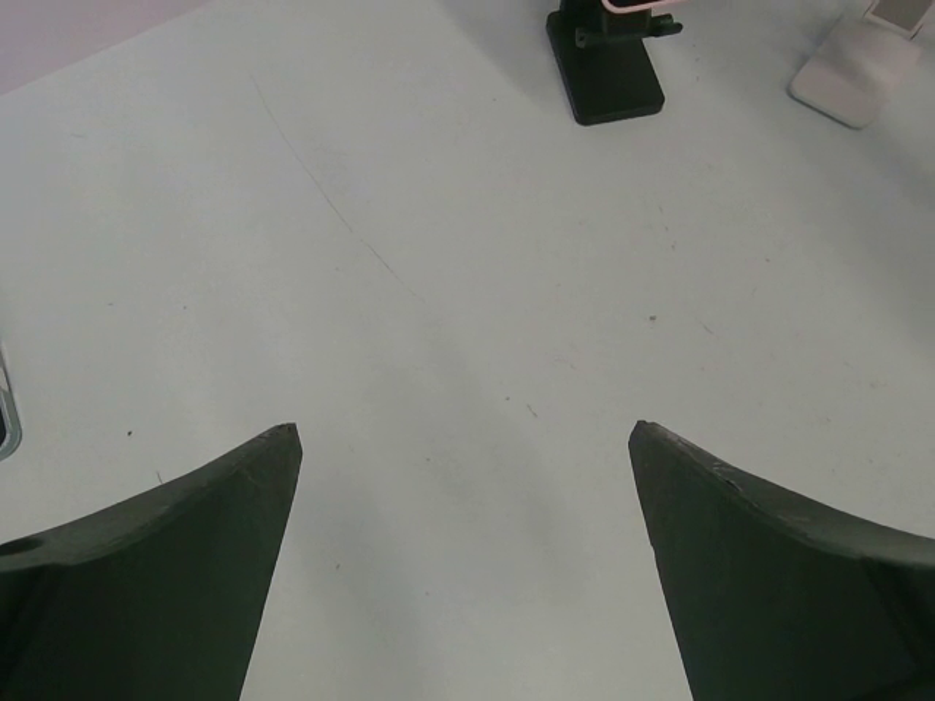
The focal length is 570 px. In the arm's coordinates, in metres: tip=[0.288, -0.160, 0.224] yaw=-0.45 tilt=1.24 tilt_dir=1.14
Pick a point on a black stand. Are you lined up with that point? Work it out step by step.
Black stand: at (611, 83)
Where the gripper would land if lowered vertically: (489, 505)
Offset right in the image ≈ 0.100 m
Offset up in the image ≈ 0.317 m
Image right, in the arm's axes = (cos(yaw), sin(yaw)) = (cos(-0.45), sin(-0.45)) = (0.900, -0.435)
Image up, in the arm's axes = (-sin(yaw), cos(yaw)) = (0.435, 0.900)
Move = offset right × image right + offset up × image up = 0.100 × (0.900, -0.435) + 0.317 × (0.435, 0.900) = (0.228, 0.242) m
New position = tip + move = (0.288, -0.160) + (0.228, 0.242) = (0.516, 0.082) m
Distance to move = √(0.228² + 0.242²) = 0.332 m
Lined up (within 0.02 m)? 0.332 ≥ 0.02, so no
